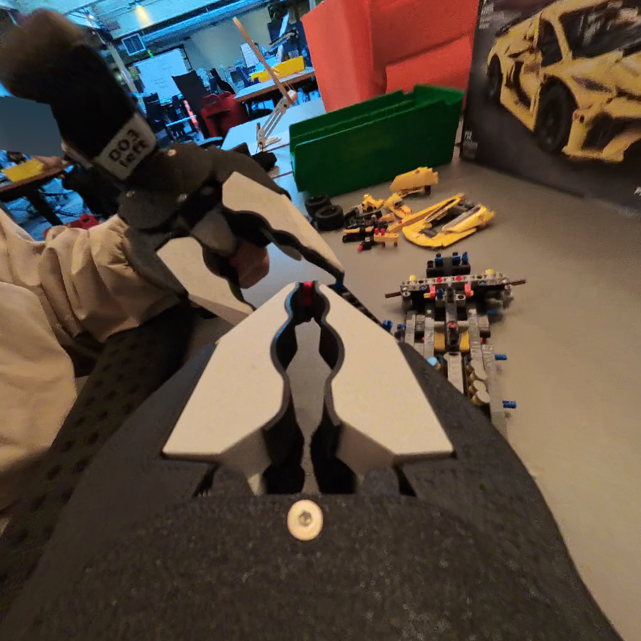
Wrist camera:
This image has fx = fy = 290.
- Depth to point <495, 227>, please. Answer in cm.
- 36.2 cm.
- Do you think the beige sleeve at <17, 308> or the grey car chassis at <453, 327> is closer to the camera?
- The grey car chassis is nearer the lens.
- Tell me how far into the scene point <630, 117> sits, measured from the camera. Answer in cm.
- Roughly 29.6 cm.
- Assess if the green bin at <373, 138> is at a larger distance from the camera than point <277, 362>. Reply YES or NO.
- YES.
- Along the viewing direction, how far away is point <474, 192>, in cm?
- Depth: 43.9 cm.
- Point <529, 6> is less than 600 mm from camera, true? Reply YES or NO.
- YES.
